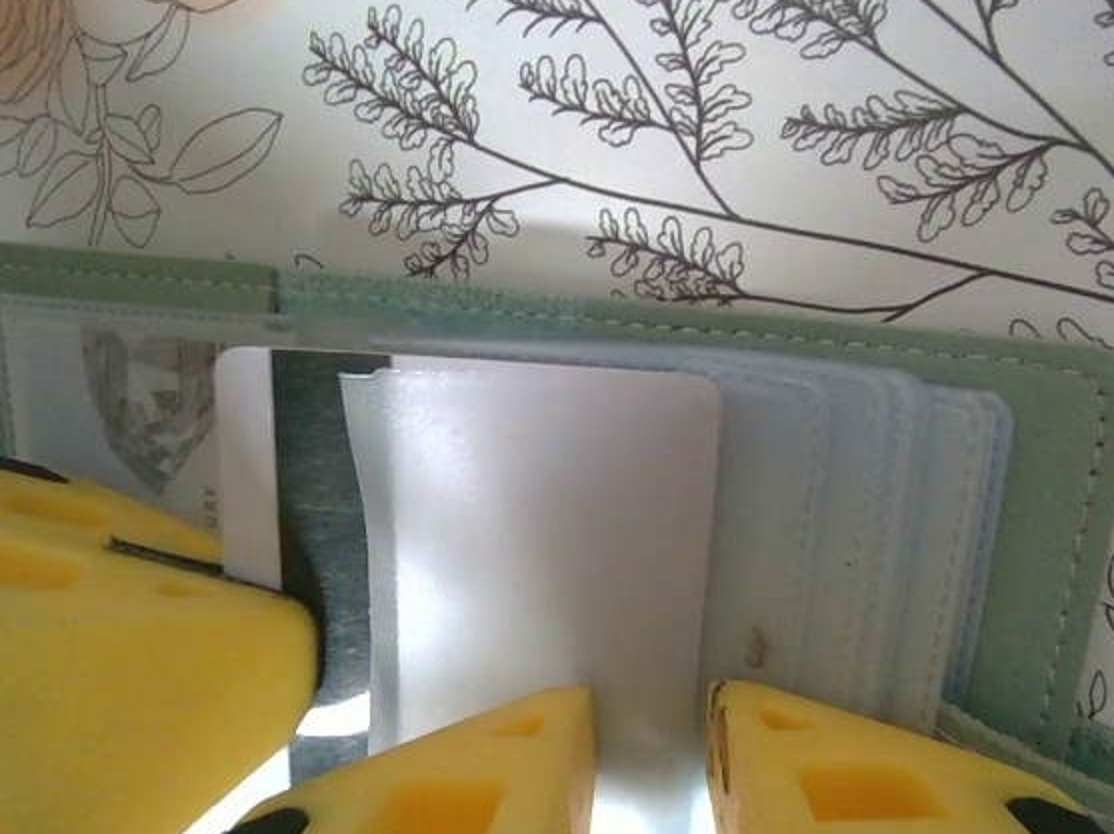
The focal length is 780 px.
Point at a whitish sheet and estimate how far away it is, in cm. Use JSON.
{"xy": [541, 545], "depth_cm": 8.5}
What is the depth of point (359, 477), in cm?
8.9
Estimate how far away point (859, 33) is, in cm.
7.9
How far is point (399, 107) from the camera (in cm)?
9.5
